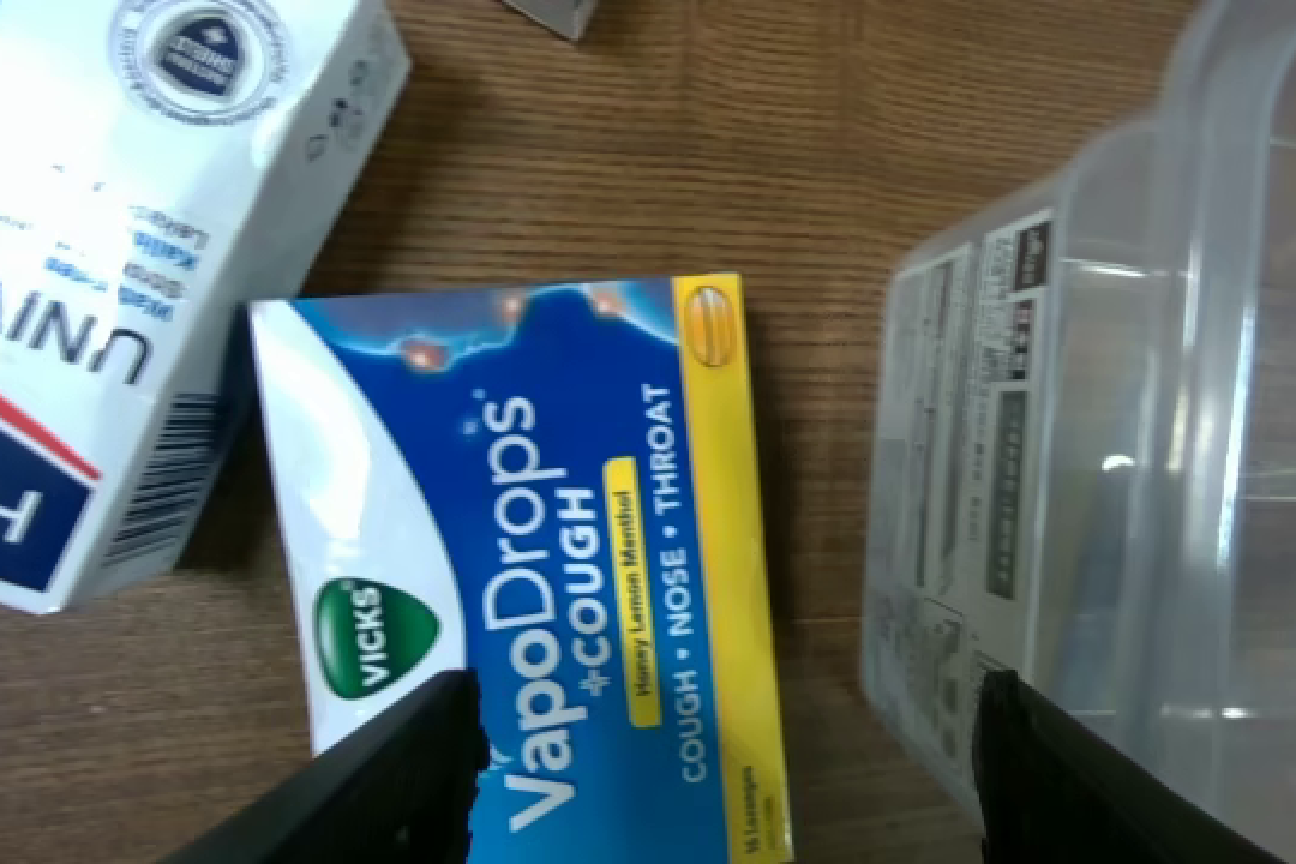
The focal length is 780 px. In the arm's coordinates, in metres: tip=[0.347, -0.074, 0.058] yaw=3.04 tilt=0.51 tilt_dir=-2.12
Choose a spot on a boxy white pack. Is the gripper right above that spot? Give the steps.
Boxy white pack: pixel (174, 118)
Going straight down, the gripper lands at: (670, 624)
Gap right in the image ≈ -0.074 m
Gap up in the image ≈ 0.078 m
Image right, in the arm's axes = (cos(yaw), sin(yaw)) = (cos(3.04), sin(3.04)) = (-0.995, 0.101)
Image up, in the arm's axes = (-sin(yaw), cos(yaw)) = (-0.101, -0.995)
Move = gap right × image right + gap up × image up = -0.074 × (-0.995, 0.101) + 0.078 × (-0.101, -0.995) = (0.066, -0.085) m
Target = tip + move = (0.347, -0.074) + (0.066, -0.085) = (0.413, -0.159) m
Length of the move = √(0.066² + (-0.085)²) = 0.108 m
Lined up (within 0.02 m)? 0.108 ≥ 0.02, so no
